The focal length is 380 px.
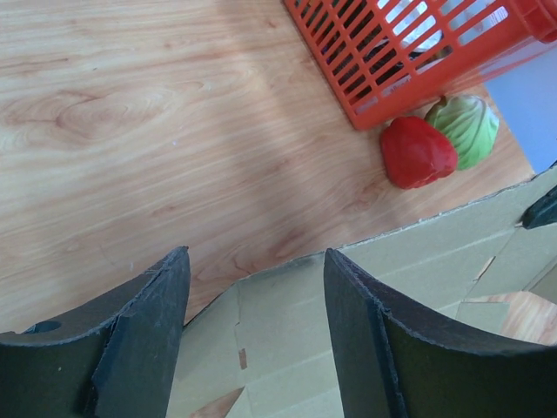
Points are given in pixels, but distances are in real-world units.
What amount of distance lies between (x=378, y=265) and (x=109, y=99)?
287 mm

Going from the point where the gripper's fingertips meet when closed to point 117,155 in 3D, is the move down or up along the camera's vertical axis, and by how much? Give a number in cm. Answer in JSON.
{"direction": "up", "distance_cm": 6.7}

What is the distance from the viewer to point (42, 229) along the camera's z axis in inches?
11.12

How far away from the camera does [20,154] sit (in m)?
0.29

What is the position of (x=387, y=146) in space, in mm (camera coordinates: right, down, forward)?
(137, -78, 484)

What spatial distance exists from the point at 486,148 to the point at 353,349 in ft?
1.55

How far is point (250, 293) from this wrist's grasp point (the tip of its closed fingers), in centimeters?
3.3

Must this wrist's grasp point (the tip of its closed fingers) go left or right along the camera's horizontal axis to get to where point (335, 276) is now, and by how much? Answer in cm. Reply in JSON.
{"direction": "right", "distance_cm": 2.8}

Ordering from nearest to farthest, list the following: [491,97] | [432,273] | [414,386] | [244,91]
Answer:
[414,386] < [432,273] < [244,91] < [491,97]

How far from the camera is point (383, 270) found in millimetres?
199

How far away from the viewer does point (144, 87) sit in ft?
1.19

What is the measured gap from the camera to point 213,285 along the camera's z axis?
1.104 ft

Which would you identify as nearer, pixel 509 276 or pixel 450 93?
pixel 509 276

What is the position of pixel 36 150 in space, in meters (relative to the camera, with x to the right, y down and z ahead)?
(-0.199, -0.048, 0.298)

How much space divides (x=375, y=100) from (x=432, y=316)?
1.309 ft

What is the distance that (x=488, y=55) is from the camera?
327mm

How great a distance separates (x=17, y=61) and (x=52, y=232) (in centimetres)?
15.7

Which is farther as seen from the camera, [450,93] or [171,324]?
[450,93]

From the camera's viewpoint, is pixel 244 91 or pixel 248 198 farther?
pixel 244 91

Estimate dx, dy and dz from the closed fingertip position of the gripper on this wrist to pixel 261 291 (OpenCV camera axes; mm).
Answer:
(1, 20, 27)

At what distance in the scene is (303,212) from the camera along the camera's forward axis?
0.41 m

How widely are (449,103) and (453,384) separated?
19.93 inches

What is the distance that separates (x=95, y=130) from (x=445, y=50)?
1.090 feet

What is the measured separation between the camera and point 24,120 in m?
0.30

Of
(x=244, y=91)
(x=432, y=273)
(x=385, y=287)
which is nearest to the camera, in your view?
(x=385, y=287)

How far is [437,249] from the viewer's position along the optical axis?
0.686 feet

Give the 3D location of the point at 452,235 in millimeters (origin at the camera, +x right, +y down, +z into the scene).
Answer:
(93, 14, 206)
